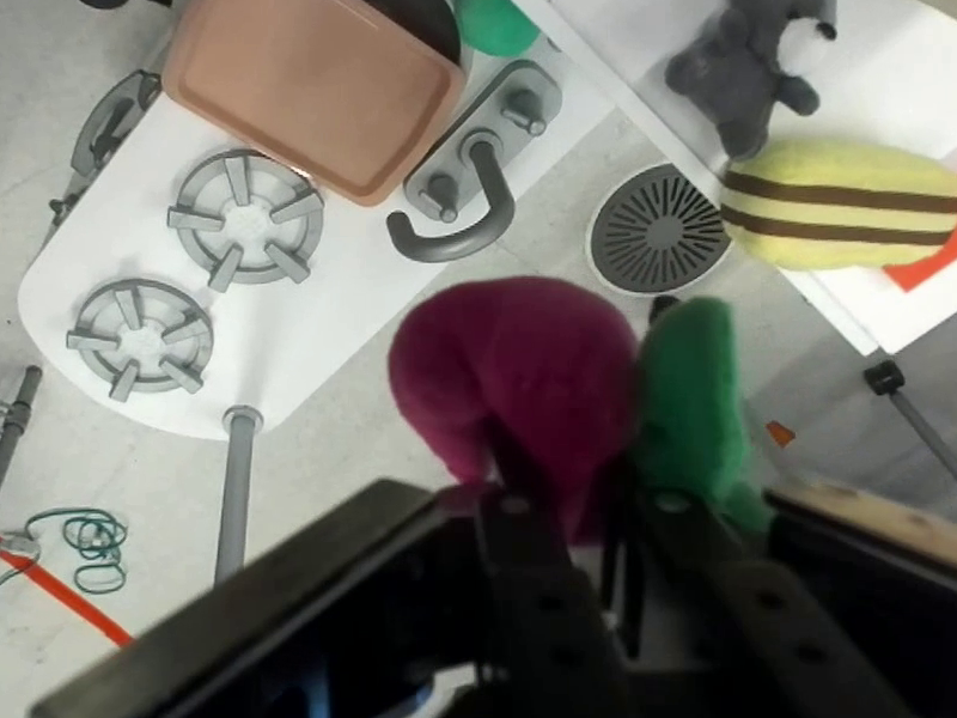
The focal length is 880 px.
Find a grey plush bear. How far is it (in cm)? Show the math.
Position in the image: (724, 72)
Endpoints: (713, 23), (818, 98)
Span in pixels = √((818 − 713)² + (98 − 23)²) = 129 px
True span ≈ 4.8 cm
Depth = focal length × true span ÷ span in pixels = 880 × 4.8 ÷ 129 = 32.7 cm
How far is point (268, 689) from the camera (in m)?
0.09
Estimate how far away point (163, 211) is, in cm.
78.9
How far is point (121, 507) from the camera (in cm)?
168.2
